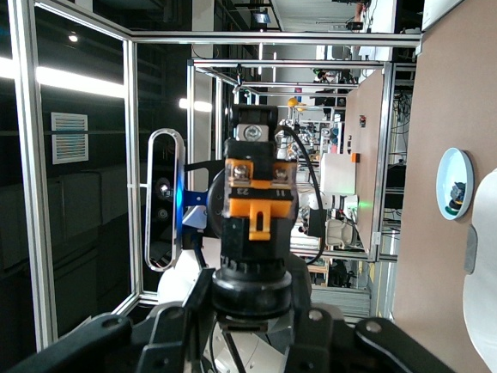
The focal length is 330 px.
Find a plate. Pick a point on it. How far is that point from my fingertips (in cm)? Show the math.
Where the fingertips would meet: pixel (255, 289), depth ≈ 16.4 cm
Plate: pixel (455, 174), depth ≈ 79.6 cm
Forward = object depth - fingertip depth = 79.6 - 16.4 = 63.2 cm
Right of the fingertips ≈ 44.1 cm
Down from the fingertips ≈ -4.3 cm
Total distance = sqrt(forward^2 + right^2 + down^2) = sqrt(63.2^2 + 44.1^2 + (-4.3)^2) = 77.2 cm
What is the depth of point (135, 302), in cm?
145.5
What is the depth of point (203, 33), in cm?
125.5
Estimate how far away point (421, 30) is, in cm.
118.8
